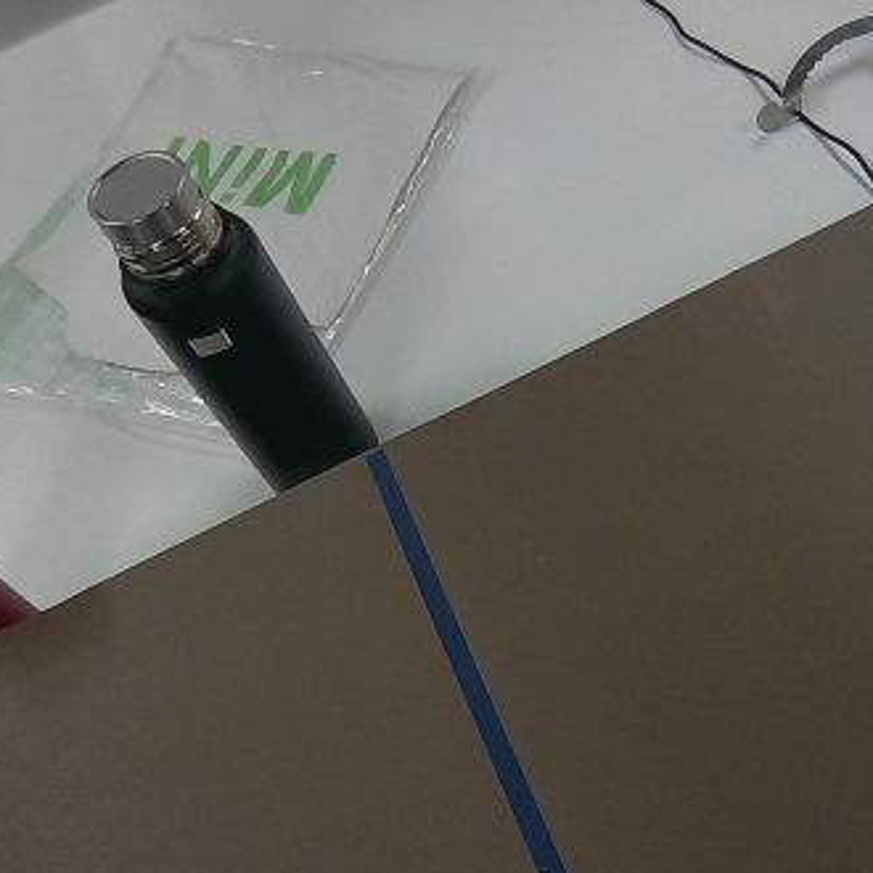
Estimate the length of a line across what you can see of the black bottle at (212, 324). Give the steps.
Physical size ≈ 6.7 cm
Endpoints: (166, 353), (283, 281)
Apparent size = √((283 - 166)² + (353 - 281)²) = 137 px
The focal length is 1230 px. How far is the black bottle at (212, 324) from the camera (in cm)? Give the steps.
Depth = focal length · physical size / apparent size = 1230 · 6.7 / 137 = 60.2 cm
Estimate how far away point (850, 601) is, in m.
0.52
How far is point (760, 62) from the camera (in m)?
0.87
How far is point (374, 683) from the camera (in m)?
0.55
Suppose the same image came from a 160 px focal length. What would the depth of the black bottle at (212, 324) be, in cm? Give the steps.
Depth = focal length · physical size / apparent size = 160 · 6.7 / 137 = 7.8 cm
